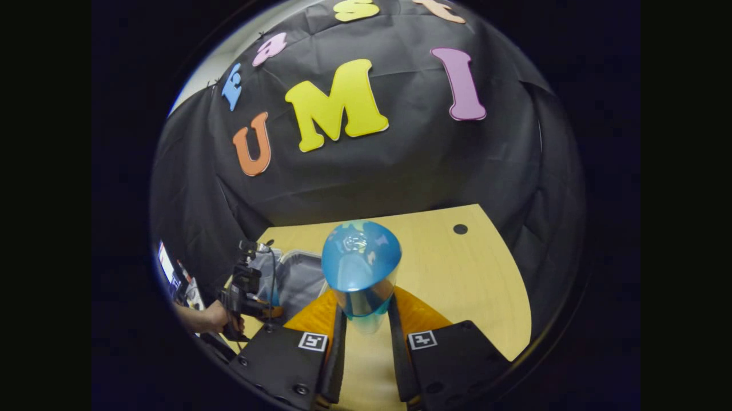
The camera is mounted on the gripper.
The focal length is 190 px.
Input: What's the camera's distance to the rounded blue cap at (360, 268)?
[1] 0.075 m
[2] 0.135 m
Output: [1]
Input: Give me the direct distance from the rounded blue cap at (360, 268) to point (282, 107).
[1] 3.935 m
[2] 0.828 m
[3] 1.805 m
Output: [2]
Input: depth of point (290, 137)
[1] 1.330 m
[2] 0.672 m
[3] 5.211 m
[4] 2.633 m
Output: [2]
Input: From this vantage point, how far off is point (416, 124)?
[1] 1.562 m
[2] 0.561 m
[3] 2.606 m
[4] 0.936 m
Output: [2]
Input: Estimate the camera's range to point (282, 107).
[1] 1.620 m
[2] 0.581 m
[3] 0.970 m
Output: [2]
Input: By what amount is point (462, 274) deeper than point (484, 301)?
[1] 0.100 m
[2] 0.070 m
[3] 0.049 m
[4] 0.035 m
Output: [1]
